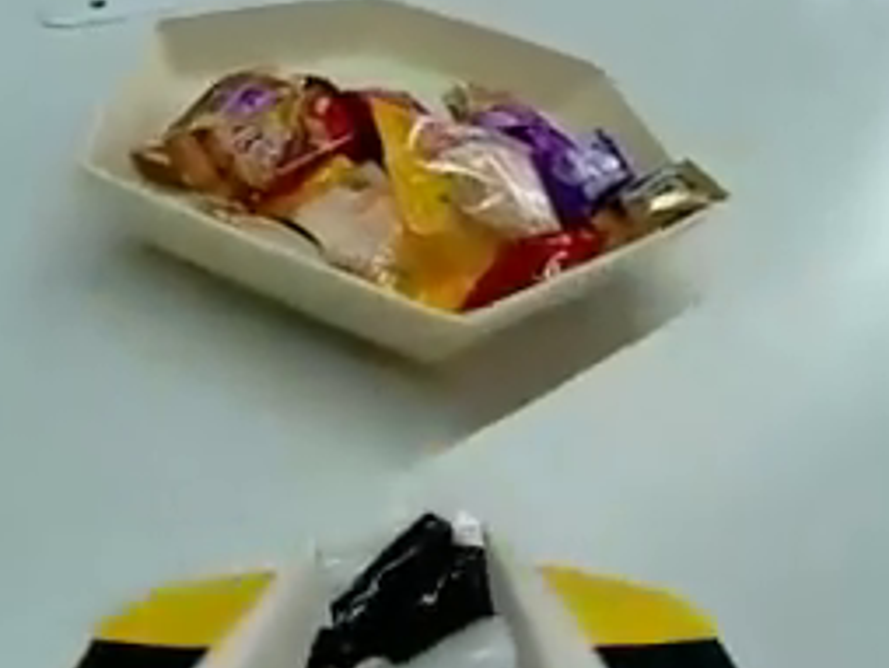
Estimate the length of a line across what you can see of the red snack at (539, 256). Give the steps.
Actual span ≈ 3.9 cm
Endpoints: (472, 286), (597, 231)
Span in pixels = √((597 − 472)² + (286 − 231)²) = 137 px
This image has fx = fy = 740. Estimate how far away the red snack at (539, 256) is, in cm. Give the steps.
Distance from the camera = focal length × actual span ÷ span in pixels = 740 × 3.9 ÷ 137 = 21.1 cm
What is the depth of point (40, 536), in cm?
13.9
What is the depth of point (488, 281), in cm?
20.0
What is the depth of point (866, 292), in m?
0.270
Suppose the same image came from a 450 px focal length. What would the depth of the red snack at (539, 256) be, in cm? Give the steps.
Distance from the camera = focal length × actual span ÷ span in pixels = 450 × 3.9 ÷ 137 = 12.8 cm
